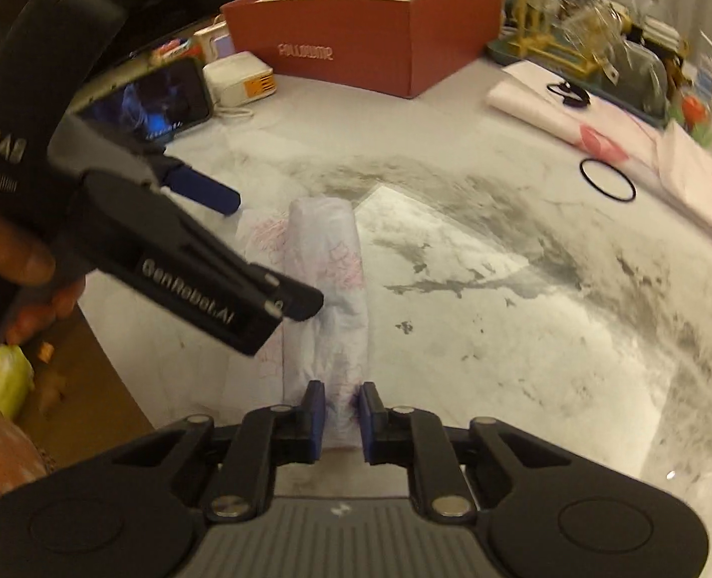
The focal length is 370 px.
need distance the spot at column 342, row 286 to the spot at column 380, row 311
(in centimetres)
The distance is about 3.2 cm.
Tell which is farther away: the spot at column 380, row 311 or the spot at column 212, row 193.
The spot at column 212, row 193, I'd say.
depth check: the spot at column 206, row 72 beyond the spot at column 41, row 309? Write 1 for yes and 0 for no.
1
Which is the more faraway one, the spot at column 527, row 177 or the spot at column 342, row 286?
Farther: the spot at column 527, row 177
